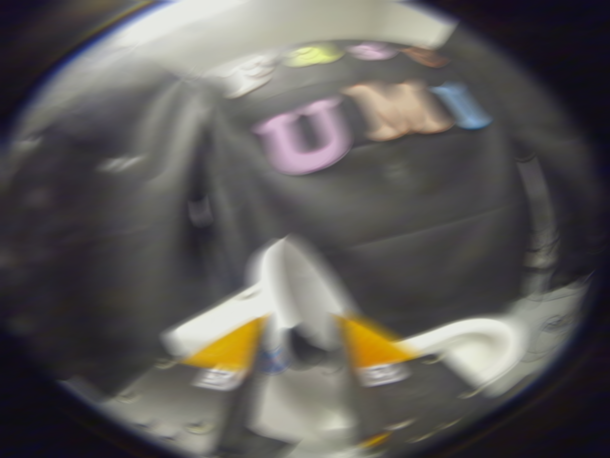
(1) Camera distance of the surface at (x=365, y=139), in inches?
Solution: 25.9 inches
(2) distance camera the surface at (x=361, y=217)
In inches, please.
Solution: 26.3 inches
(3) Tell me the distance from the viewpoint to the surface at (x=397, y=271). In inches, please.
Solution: 25.6 inches
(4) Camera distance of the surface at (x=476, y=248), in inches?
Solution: 23.2 inches
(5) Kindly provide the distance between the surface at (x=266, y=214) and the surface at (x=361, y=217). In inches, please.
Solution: 12.9 inches
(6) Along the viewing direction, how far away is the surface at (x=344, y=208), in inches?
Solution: 26.7 inches
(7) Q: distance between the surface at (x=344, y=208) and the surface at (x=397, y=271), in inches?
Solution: 12.0 inches
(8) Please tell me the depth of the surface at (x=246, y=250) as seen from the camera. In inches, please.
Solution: 29.0 inches
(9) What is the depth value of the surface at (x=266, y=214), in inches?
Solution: 28.6 inches
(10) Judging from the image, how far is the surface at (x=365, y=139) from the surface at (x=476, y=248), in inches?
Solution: 24.5 inches
